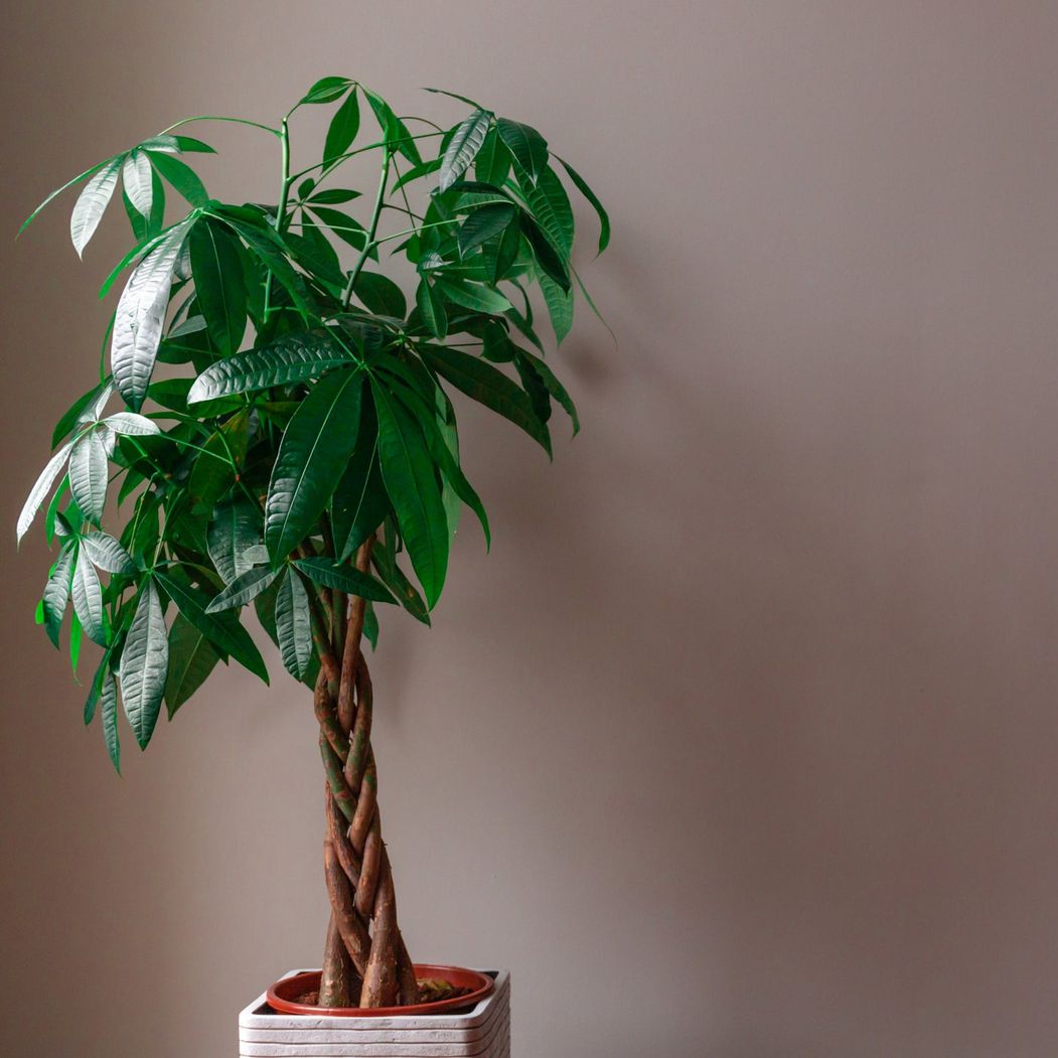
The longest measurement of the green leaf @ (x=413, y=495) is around 0.18 m.
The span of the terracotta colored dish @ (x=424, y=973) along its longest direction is 0.20 m.
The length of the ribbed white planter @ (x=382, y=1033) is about 0.23 m.
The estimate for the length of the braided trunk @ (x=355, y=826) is 0.40 m.
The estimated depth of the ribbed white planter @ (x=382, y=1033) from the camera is 1.38 m.
